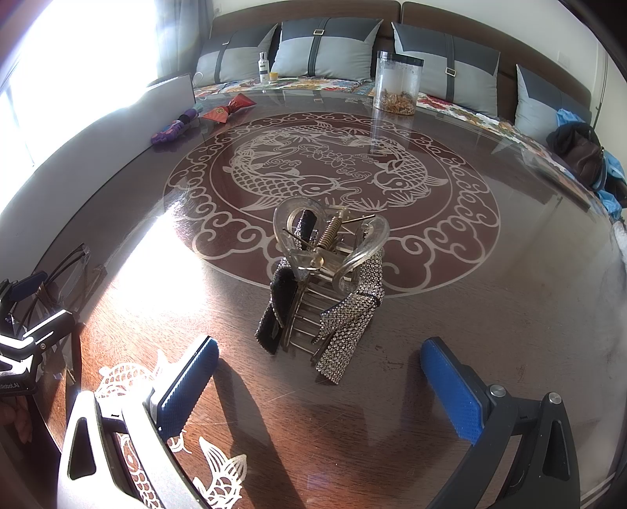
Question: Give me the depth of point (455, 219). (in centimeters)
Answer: I'd say 17.4 centimeters.

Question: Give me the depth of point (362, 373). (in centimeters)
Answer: I'd say 10.7 centimeters.

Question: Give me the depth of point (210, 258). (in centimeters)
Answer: I'd say 15.0 centimeters.

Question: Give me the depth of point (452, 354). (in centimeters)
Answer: I'd say 8.5 centimeters.

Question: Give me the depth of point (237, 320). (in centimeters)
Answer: I'd say 12.4 centimeters.

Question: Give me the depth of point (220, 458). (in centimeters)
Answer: I'd say 7.9 centimeters.

